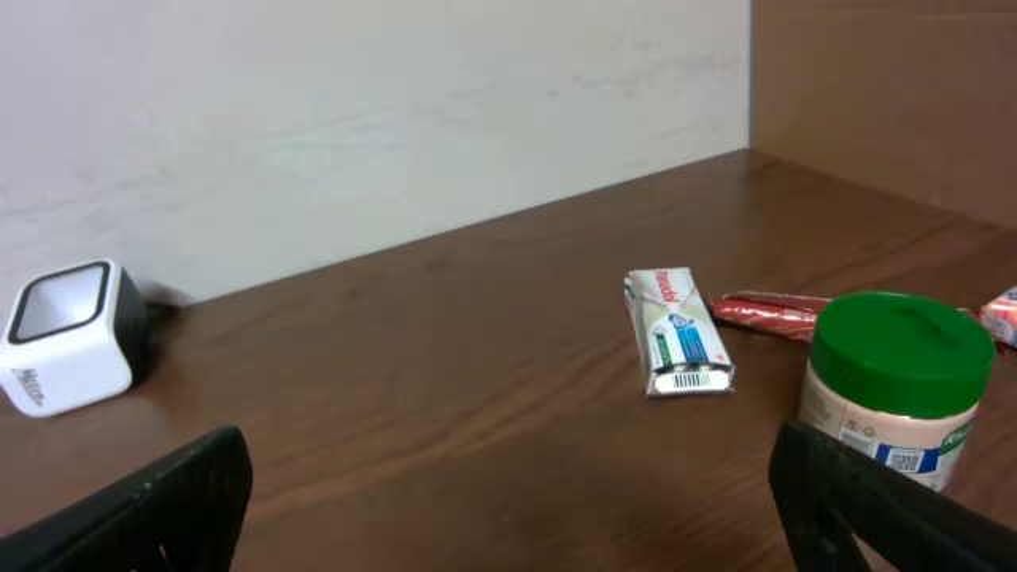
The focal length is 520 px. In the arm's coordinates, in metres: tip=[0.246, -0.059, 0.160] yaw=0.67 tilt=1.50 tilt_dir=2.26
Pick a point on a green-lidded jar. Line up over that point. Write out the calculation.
Green-lidded jar: pixel (901, 355)
Where the gripper would land: below the picture
Gap right in the picture ≈ 0.156 m
Gap up in the picture ≈ 0.113 m
Picture right, in the arm's axes = (cos(yaw), sin(yaw)) = (cos(0.67), sin(0.67)) = (0.784, 0.621)
Picture up, in the arm's axes = (-sin(yaw), cos(yaw)) = (-0.621, 0.784)
Move = gap right × picture right + gap up × picture up = 0.156 × (0.784, 0.621) + 0.113 × (-0.621, 0.784) = (0.052, 0.185) m
Target = tip + move = (0.246, -0.059) + (0.052, 0.185) = (0.298, 0.126) m
Distance to move = √(0.052² + 0.185²) = 0.192 m
Lined up before moving (within 0.02 m)? 0.192 ≥ 0.02, so no
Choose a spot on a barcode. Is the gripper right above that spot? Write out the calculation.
Barcode: pixel (687, 380)
Where the gripper would land: below the picture
Gap right in the picture ≈ 0.085 m
Gap up in the picture ≈ 0.188 m
Picture right, in the arm's axes = (cos(yaw), sin(yaw)) = (cos(0.67), sin(0.67)) = (0.784, 0.621)
Picture up, in the arm's axes = (-sin(yaw), cos(yaw)) = (-0.621, 0.784)
Move = gap right × picture right + gap up × picture up = 0.085 × (0.784, 0.621) + 0.188 × (-0.621, 0.784) = (-0.050, 0.200) m
Target = tip + move = (0.246, -0.059) + (-0.050, 0.200) = (0.196, 0.141) m
Distance to move = √((-0.050)² + 0.200²) = 0.206 m
Lined up (within 0.02 m)? 0.206 ≥ 0.02, so no
